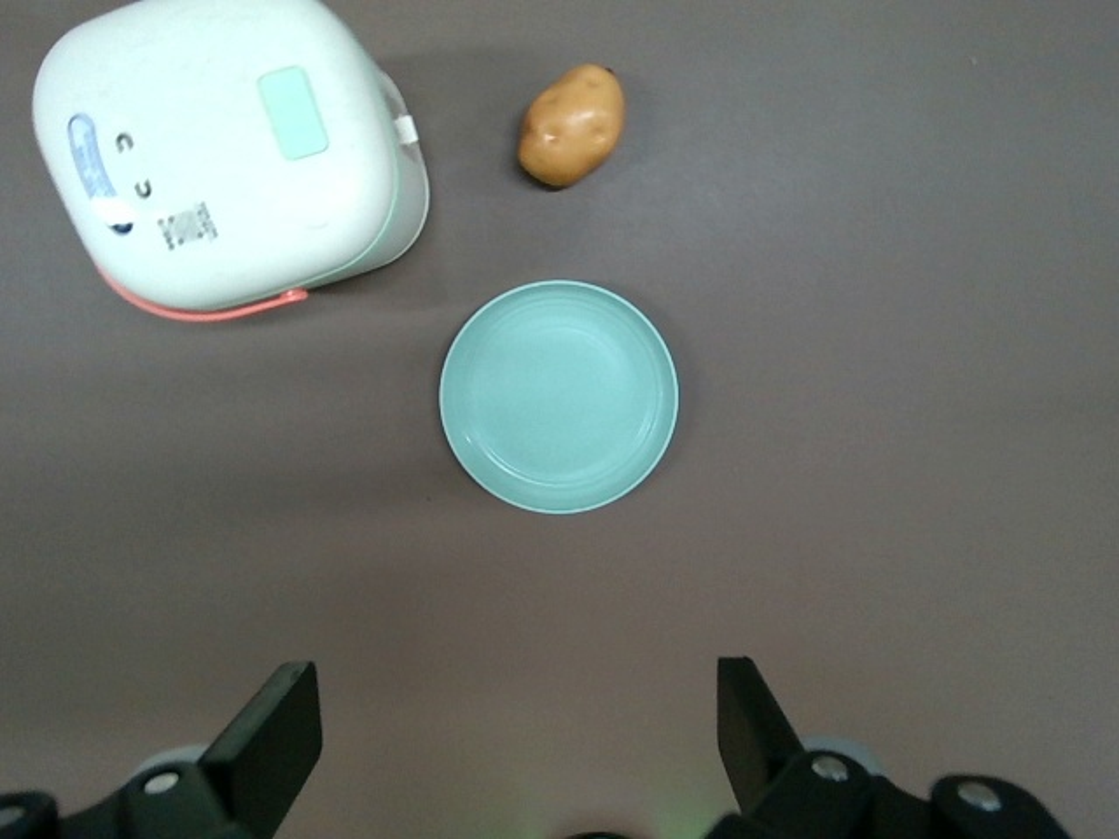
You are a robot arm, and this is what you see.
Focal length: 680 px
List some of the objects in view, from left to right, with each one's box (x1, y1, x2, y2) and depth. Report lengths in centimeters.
white rice cooker: [33, 0, 430, 322]; 36.5 cm
turquoise plate: [441, 280, 678, 514]; 57.6 cm
brown potato: [518, 65, 626, 187]; 48.2 cm

